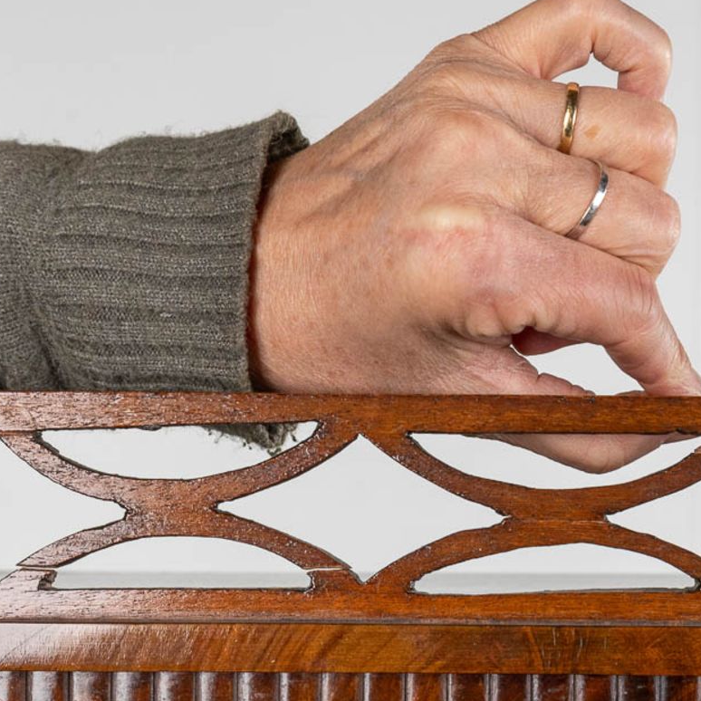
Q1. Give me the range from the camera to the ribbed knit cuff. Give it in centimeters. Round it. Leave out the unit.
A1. 45

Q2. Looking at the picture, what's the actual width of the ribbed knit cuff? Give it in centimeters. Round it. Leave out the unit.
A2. 8

